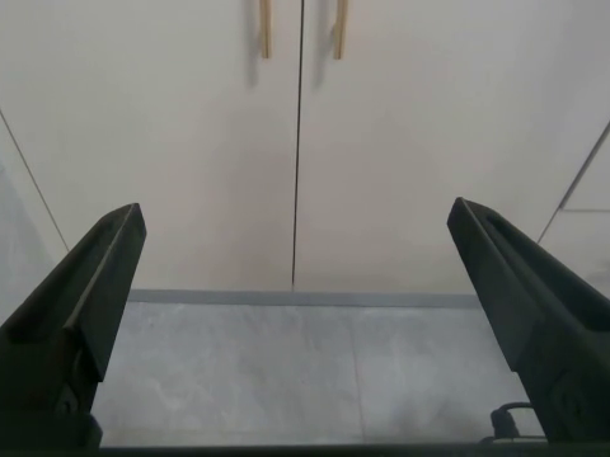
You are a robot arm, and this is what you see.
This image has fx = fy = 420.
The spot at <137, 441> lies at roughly 66.3 centimetres from the camera.
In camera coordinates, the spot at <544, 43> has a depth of 48.0 centimetres.
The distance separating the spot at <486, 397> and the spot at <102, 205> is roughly 73.2 centimetres.
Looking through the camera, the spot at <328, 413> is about 71.9 centimetres away.
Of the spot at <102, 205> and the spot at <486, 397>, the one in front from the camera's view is the spot at <102, 205>.
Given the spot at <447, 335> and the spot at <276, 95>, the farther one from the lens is the spot at <447, 335>.
